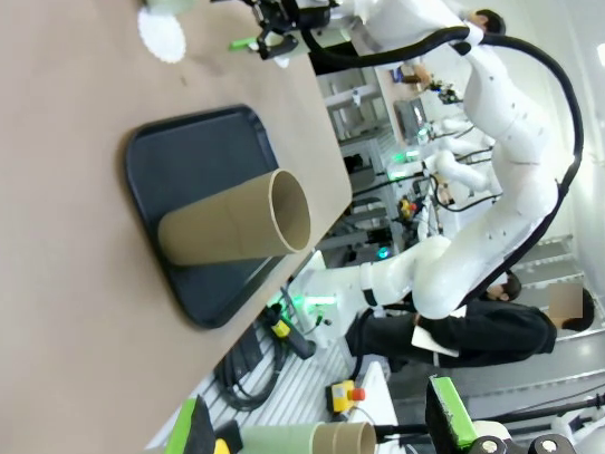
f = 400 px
| the point at (310,438) vs the brown cup at (237,225) closest | brown cup at (237,225) |
| the point at (41,162) → the brown cup at (237,225) length (m) | 0.193 |
| the point at (301,108) distance to camera (m) | 0.867 |
| the point at (277,1) distance from lens (m) | 0.508 |
| the point at (277,1) to the point at (310,438) dist (m) | 0.705 |
| depth offset the point at (537,376) relative to the point at (460,32) (m) | 2.607 |
